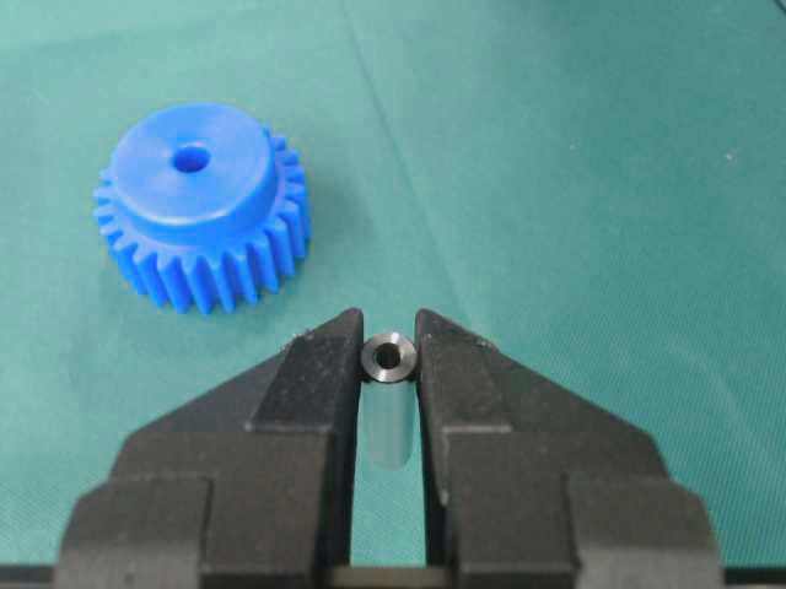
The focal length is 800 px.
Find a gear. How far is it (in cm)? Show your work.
Pixel: (200, 214)
Opposite edges: (96, 219), (306, 198)
Size in the image = sqrt((306 - 96)^2 + (219 - 198)^2) = 211 px
True size: about 7.8 cm
Depth = focal length * true size / size in the image = 800 * 7.8 / 211 = 29.6 cm
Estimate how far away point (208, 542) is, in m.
0.078
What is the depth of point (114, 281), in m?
0.314
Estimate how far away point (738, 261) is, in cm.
31.9
